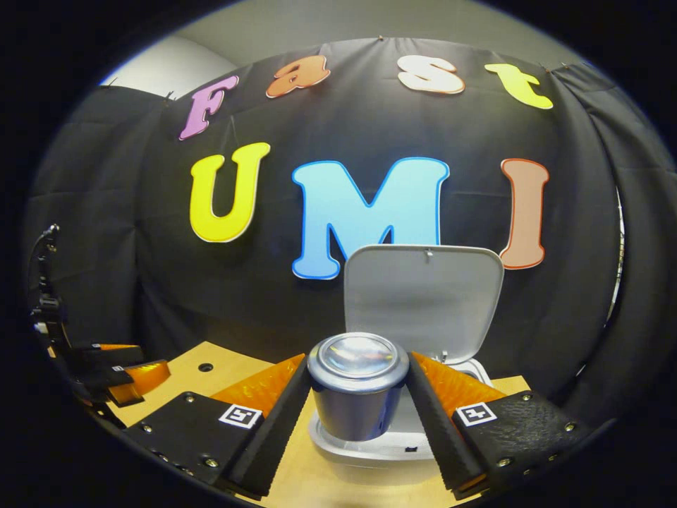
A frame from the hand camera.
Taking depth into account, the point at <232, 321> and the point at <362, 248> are 0.56 m apart.
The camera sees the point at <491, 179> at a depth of 0.38 m.
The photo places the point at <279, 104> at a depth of 0.48 m.
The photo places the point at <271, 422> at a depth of 0.06 m.
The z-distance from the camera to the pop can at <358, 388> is 0.10 m.
